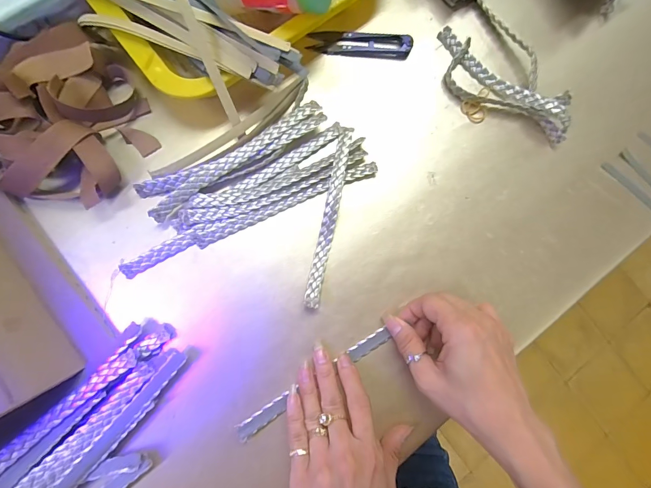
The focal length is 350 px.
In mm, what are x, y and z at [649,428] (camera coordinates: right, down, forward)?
(991, 564, 1062)

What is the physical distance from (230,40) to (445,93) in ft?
0.676

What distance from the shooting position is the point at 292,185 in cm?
30.9

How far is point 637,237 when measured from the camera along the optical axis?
0.340 metres

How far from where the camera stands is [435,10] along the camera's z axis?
1.145 ft

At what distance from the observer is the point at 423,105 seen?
1.127ft

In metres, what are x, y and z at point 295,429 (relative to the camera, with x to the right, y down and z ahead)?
(-0.023, 0.143, 0.268)

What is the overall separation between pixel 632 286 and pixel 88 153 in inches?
57.12

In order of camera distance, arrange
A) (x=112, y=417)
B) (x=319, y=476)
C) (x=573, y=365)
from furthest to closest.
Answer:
(x=573, y=365) > (x=112, y=417) > (x=319, y=476)

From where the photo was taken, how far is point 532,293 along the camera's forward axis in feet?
1.065

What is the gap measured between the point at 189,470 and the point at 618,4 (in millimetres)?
614

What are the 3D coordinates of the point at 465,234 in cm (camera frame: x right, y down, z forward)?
(13.2, -0.9, 32.6)

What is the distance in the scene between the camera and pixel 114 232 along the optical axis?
0.975 ft

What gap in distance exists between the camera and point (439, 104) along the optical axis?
1.124 feet

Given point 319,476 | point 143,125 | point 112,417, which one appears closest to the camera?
point 319,476

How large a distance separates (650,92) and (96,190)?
0.538 metres

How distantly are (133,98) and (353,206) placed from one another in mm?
219

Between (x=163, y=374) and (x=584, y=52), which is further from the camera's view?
(x=584, y=52)

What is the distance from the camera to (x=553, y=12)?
0.362 metres

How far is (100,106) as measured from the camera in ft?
0.980

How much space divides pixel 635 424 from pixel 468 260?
121.0 cm

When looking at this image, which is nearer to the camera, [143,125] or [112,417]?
[112,417]

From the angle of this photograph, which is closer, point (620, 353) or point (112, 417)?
point (112, 417)
